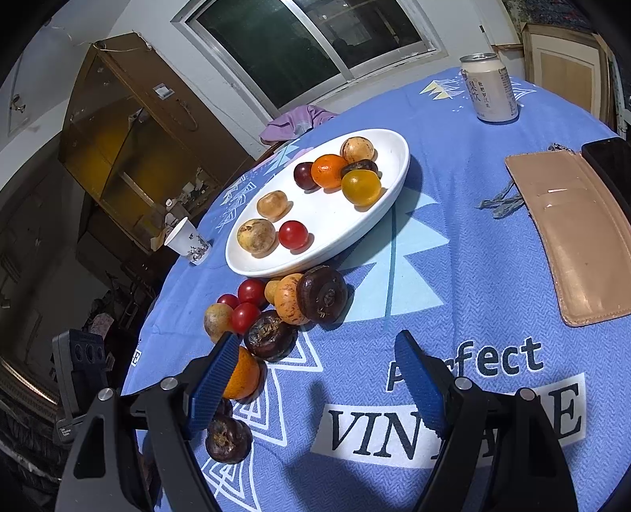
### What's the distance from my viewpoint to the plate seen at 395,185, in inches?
About 7.3 in from the camera.

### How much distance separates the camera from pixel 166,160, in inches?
Roughly 58.4 in from the viewpoint.

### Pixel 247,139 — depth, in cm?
The camera is 144.8 cm from pixel 247,139.

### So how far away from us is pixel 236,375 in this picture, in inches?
It's 6.5 in away.

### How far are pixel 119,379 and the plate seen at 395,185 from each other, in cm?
331.2 cm or so.

